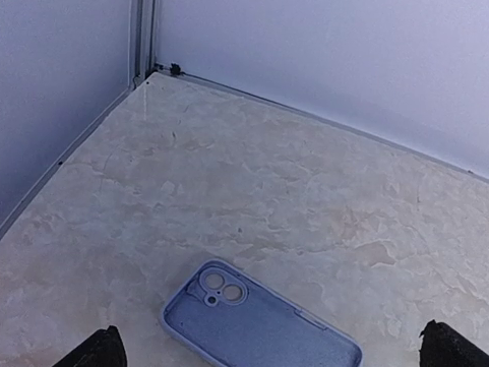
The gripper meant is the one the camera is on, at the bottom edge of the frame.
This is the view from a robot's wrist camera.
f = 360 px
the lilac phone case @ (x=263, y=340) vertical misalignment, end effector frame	Down 14cm.
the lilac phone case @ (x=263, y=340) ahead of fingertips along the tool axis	11cm.
